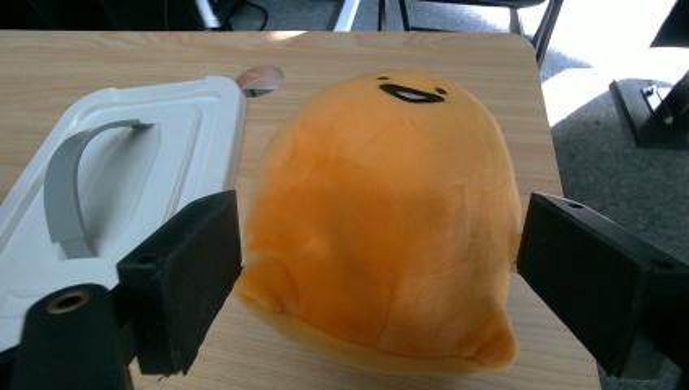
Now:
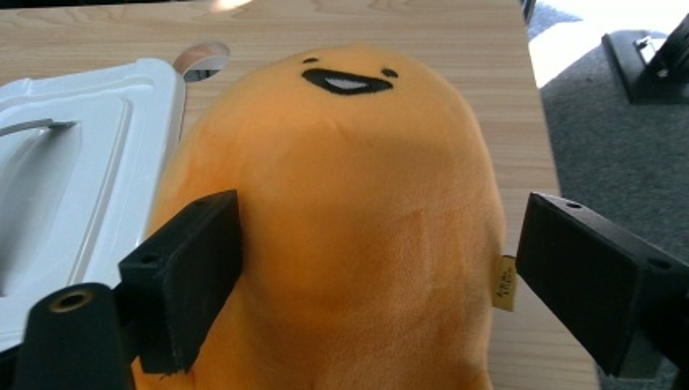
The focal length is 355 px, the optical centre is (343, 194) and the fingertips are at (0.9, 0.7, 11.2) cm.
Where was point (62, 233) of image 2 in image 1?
[146, 210]
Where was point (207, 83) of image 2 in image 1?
[264, 99]
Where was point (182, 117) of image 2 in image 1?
[244, 125]
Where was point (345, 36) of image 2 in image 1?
[382, 67]
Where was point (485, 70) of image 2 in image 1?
[502, 100]
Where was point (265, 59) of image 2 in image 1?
[314, 82]
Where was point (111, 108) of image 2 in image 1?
[184, 114]
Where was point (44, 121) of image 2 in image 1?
[132, 121]
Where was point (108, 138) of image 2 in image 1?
[182, 138]
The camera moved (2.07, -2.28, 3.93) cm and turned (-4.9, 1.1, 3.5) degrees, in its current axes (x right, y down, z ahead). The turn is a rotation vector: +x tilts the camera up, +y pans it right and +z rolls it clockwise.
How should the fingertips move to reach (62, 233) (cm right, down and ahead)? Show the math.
Same point in image 1: (146, 210)
Lens distortion: small
With the camera's turn undone = (146, 210) rotated by (4.9, -1.1, -3.5) degrees = (138, 192)
Disparity in x = 138 - 62 = 76 px
Pixels from centre = 138 - 343 = -205 px
Depth = (focal length * move right - pixels from centre * move ahead) / disparity = (355 * 2.07 - (-205) * 3.93) / 76 = (734.85 - (-805.65)) / 76 = 1540.5 / 76 = 20.3 cm
Right of the camera ≈ -16.3 cm
Down from the camera ≈ 2.2 cm
From the fingertips = (right, down, depth) - fingertips = (-16.3, 2.2, 20.3) - (0.9, 0.7, 11.2) = (-17.2, 1.5, 9.1) cm
Between the fingers? no
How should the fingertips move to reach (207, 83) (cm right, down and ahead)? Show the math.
Same point in image 1: (264, 99)
Lens distortion: small
With the camera's turn undone = (264, 99) rotated by (4.9, -1.1, -3.5) degrees = (248, 71)
Disparity in x = 248 - 207 = 41 px
Pixels from centre = 248 - 343 = -95 px
Depth = (focal length * move right - pixels from centre * move ahead) / disparity = (355 * 2.07 - (-95) * 3.93) / 41 = (734.85 - (-373.35)) / 41 = 1108.2 / 41 = 27.0 cm
Right of the camera = (x - centre x) * depth / focal length = (207 - 343) * 27.0 / 355 = -10.3 cm
Down from the camera = (y - centre y) * depth / focal length = (83 - 194) * 27.0 / 355 = -8.4 cm
From the fingertips = (right, down, depth) - fingertips = (-10.3, -8.4, 27.0) - (0.9, 0.7, 11.2) = (-11.2, -9.1, 15.8) cm
Between the fingers? no
